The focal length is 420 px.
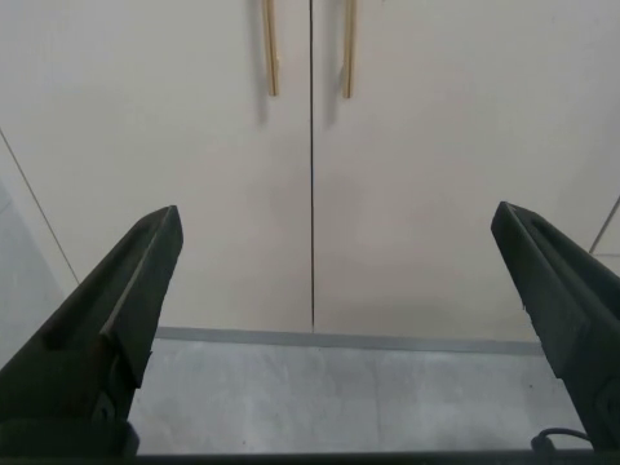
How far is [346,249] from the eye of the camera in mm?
649

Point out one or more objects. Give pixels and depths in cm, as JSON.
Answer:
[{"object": "cabinet", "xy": [451, 142], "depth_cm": 52.8}]

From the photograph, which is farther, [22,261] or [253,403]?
[253,403]

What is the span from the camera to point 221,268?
684 millimetres

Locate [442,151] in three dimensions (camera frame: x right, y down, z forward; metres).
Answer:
(0.168, -0.103, 0.536)

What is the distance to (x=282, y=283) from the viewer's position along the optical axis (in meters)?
0.70

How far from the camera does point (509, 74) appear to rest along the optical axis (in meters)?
0.47

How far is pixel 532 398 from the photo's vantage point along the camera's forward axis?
2.558ft

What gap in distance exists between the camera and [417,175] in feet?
1.84

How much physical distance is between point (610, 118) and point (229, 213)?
1.651 ft

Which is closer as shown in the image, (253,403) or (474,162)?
(474,162)

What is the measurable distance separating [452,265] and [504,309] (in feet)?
0.50

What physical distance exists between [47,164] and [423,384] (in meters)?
0.74

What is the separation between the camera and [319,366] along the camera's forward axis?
843 millimetres

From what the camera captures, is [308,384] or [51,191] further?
[308,384]

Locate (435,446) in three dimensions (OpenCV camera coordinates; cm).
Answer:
(21.7, 36.9, 71.4)

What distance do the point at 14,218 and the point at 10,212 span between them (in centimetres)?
1.3

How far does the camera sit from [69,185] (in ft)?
1.94
